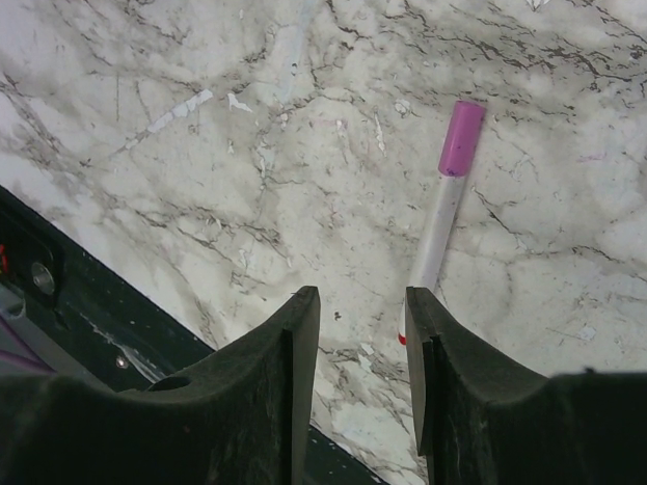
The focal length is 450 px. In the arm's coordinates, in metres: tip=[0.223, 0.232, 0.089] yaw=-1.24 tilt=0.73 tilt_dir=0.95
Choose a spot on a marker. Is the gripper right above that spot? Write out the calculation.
Marker: pixel (462, 137)
Going straight down, the gripper lands at: (436, 238)
Error right in the image ≈ 0.011 m
Error up in the image ≈ 0.046 m
Image right, in the arm's axes = (cos(yaw), sin(yaw)) = (cos(-1.24), sin(-1.24)) = (0.325, -0.946)
Image up, in the arm's axes = (-sin(yaw), cos(yaw)) = (0.946, 0.325)
Move = error right · image right + error up · image up = 0.011 · (0.325, -0.946) + 0.046 · (0.946, 0.325) = (0.047, 0.005) m
New position = tip + move = (0.223, 0.232) + (0.047, 0.005) = (0.270, 0.237) m
Distance to move = √(0.047² + 0.005²) = 0.047 m
Lined up (within 0.02 m)? 0.047 ≥ 0.02, so no
